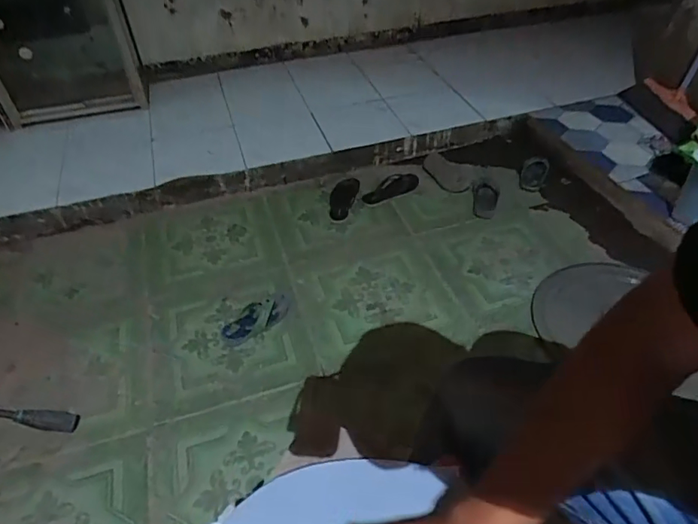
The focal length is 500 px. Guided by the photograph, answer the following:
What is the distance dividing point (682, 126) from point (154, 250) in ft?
5.726

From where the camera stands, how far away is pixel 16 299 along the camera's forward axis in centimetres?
133.3

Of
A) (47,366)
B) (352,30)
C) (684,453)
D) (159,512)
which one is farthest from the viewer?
(352,30)

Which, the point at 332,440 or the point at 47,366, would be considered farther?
the point at 47,366

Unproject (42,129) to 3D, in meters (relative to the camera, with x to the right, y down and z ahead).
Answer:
(-1.131, -0.490, 1.835)

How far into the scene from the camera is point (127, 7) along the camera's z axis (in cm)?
202.9

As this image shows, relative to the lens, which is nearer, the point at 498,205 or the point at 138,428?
the point at 138,428

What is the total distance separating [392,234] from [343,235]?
0.484 feet

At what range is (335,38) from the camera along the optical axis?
211.9 cm

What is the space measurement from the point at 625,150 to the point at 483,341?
2.795ft

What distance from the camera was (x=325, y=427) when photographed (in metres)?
1.046

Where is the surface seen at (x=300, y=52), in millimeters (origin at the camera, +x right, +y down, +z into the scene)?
(-218, -942, 2236)

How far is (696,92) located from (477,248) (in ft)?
3.059

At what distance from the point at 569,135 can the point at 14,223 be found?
175.6cm

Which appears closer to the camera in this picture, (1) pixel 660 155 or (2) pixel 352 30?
(1) pixel 660 155

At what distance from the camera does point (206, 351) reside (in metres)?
1.239

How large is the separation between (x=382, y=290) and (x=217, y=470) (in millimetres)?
596

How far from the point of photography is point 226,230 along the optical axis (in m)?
1.549

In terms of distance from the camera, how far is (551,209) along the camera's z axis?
153.7cm

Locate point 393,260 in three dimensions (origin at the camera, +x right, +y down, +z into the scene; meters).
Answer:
(0.127, -0.005, 1.411)

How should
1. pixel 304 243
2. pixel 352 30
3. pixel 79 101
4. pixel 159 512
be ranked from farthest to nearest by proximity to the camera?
1. pixel 352 30
2. pixel 79 101
3. pixel 304 243
4. pixel 159 512

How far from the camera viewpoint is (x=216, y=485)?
989 millimetres

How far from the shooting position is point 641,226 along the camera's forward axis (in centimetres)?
135.9
